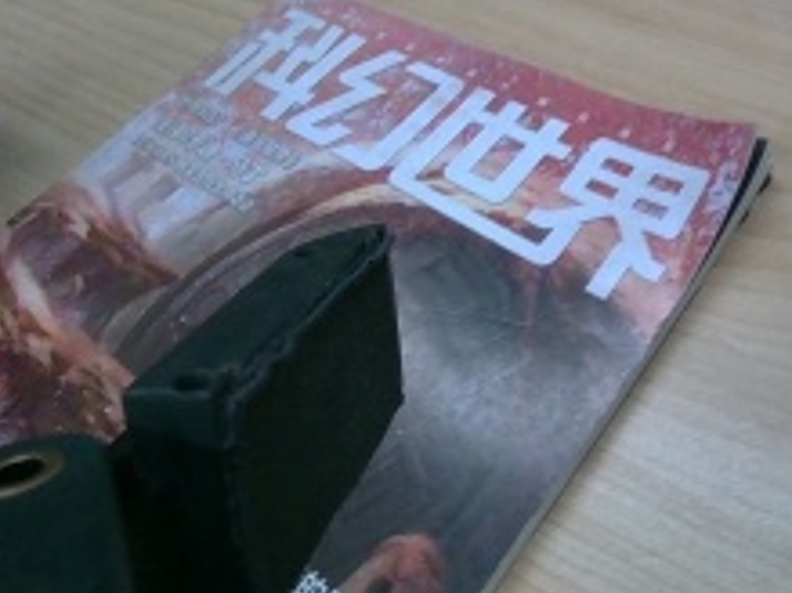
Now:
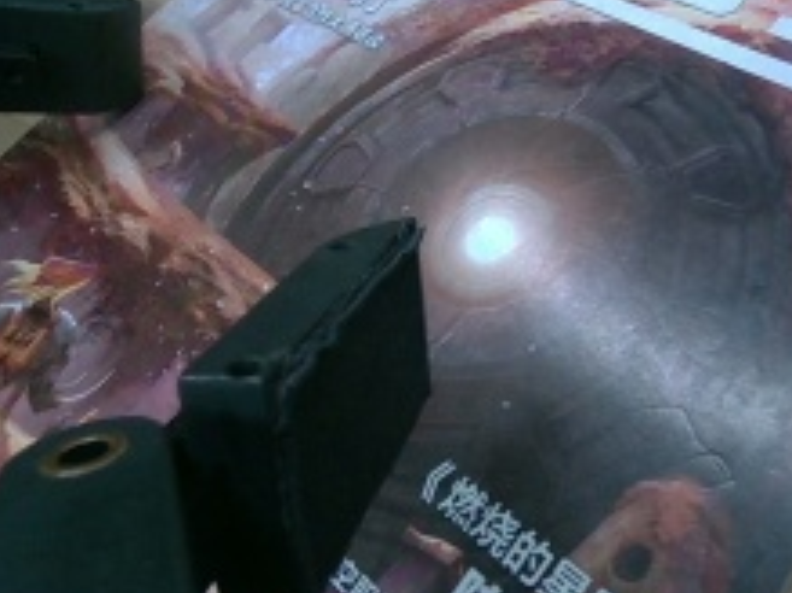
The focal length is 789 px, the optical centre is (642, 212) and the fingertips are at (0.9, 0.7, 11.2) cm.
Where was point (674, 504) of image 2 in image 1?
[411, 552]
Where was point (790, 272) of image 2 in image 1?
[510, 394]
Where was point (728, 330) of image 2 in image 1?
[464, 431]
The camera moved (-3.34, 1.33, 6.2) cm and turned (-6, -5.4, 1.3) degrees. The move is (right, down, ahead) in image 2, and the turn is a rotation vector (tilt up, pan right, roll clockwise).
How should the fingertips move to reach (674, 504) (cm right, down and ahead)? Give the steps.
Match in image 1: (411, 552)
Lens distortion: small
Without the rotation = (411, 552) rotated by (6, 5.4, -1.3) degrees = (503, 456)
Parallax in x = 503 − 674 = -171 px
Pixels from centre = 503 − 642 = -139 px
Depth = (focal length × move right − pixels from centre × move ahead) ÷ parallax = (789 × (-3.34) − (-139) × 6.2) ÷ (-171) = (-2635.26 − (-861.8)) ÷ (-171) = -1773.46 ÷ (-171) = 10.4 cm
Right of the camera = (x − centre x) × depth ÷ focal length = (674 − 642) × 10.4 ÷ 789 = 0.4 cm
Down from the camera = (y − centre y) × depth ÷ focal length = (504 − 212) × 10.4 ÷ 789 = 3.8 cm
From the fingertips = (right, down, depth) − fingertips = (0.4, 3.8, 10.4) − (0.9, 0.7, 11.2) = (-0.5, 3.1, -0.8) cm
If I closed now, would that point be between the fingertips? no
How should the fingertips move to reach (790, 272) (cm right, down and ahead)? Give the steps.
Match in image 1: (510, 394)
Lens distortion: small
Without the rotation = (510, 394) rotated by (6, 5.4, -1.3) degrees = (590, 309)
Parallax in x = 590 − 790 = -200 px
Pixels from centre = 590 − 642 = -52 px
Depth = (focal length × move right − pixels from centre × move ahead) ÷ parallax = (789 × (-3.34) − (-52) × 6.2) ÷ (-200) = (-2635.26 − (-322.4)) ÷ (-200) = -2312.86 ÷ (-200) = 11.6 cm
Right of the camera = (x − centre x) × depth ÷ focal length = (790 − 642) × 11.6 ÷ 789 = 2.2 cm
Down from the camera = (y − centre y) × depth ÷ focal length = (272 − 212) × 11.6 ÷ 789 = 0.9 cm
From the fingertips = (right, down, depth) − fingertips = (2.2, 0.9, 11.6) − (0.9, 0.7, 11.2) = (1.3, 0.2, 0.4) cm
If I closed now, would that point be between the fingertips? yes
